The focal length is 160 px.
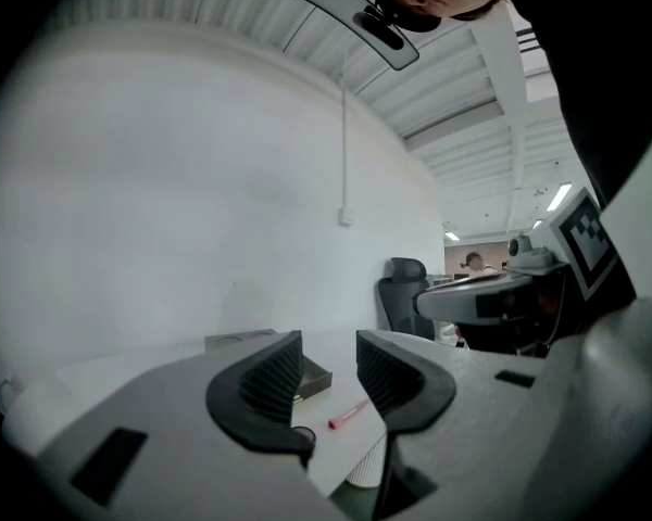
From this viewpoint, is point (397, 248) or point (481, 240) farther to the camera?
point (481, 240)

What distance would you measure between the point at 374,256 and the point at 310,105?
101.8cm

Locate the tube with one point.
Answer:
(347, 415)

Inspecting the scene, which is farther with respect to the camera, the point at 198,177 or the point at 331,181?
the point at 331,181

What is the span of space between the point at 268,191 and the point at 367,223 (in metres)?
0.613

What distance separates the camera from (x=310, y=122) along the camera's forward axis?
0.745m

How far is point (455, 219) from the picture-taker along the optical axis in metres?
3.618

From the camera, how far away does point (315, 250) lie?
0.754m

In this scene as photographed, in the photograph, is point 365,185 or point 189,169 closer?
point 189,169

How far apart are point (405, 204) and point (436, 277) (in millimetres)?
804

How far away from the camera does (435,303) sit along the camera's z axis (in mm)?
135

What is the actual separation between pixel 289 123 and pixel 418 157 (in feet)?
6.037

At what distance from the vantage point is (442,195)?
2596 millimetres

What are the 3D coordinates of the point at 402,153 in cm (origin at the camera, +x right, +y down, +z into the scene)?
(78.1, -110.4, 139.8)

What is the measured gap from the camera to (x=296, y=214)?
69.9 cm

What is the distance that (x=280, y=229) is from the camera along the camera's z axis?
0.656m

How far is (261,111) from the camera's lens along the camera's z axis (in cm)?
58.4

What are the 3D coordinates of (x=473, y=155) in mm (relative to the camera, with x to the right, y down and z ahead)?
(1906, -1364, 1438)
